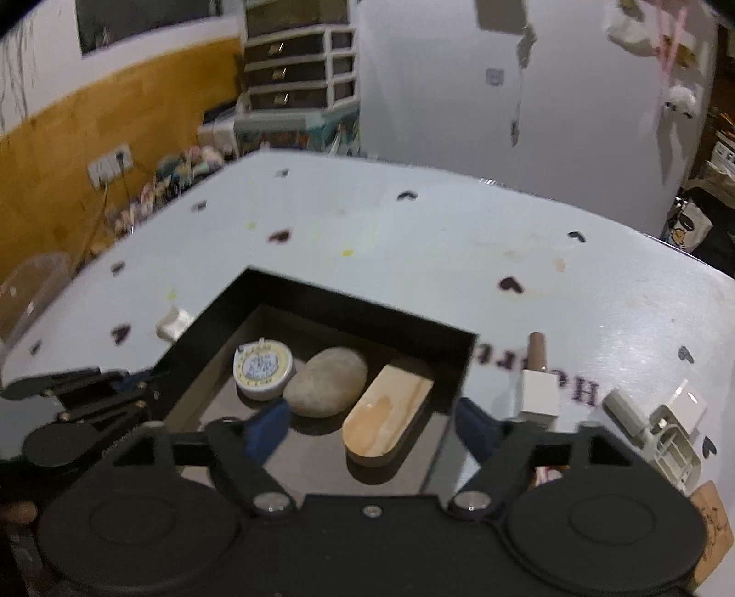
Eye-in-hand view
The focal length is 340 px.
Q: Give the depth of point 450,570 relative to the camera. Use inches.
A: roughly 1.6 inches
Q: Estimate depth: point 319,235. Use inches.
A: roughly 16.6 inches
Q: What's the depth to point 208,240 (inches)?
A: roughly 17.0 inches
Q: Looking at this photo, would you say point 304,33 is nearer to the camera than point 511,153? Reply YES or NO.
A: YES
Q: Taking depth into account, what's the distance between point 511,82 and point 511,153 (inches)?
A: roughly 9.3 inches
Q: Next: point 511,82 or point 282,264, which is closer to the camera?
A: point 282,264
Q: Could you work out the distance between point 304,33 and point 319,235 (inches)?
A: roughly 31.4 inches
